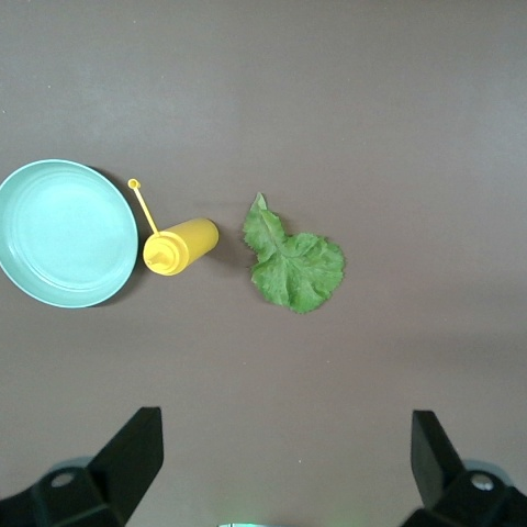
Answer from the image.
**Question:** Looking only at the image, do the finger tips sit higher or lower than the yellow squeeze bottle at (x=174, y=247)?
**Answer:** lower

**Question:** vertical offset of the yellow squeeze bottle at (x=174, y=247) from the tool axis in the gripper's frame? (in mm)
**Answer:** 47 millimeters up

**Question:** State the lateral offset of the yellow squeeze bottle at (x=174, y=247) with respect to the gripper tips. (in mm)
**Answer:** 135 millimeters left

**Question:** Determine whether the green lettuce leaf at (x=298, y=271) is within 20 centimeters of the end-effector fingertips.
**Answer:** no

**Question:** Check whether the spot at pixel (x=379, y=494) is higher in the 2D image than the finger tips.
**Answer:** no

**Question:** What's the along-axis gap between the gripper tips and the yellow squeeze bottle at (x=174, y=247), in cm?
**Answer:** roughly 27.7 centimeters

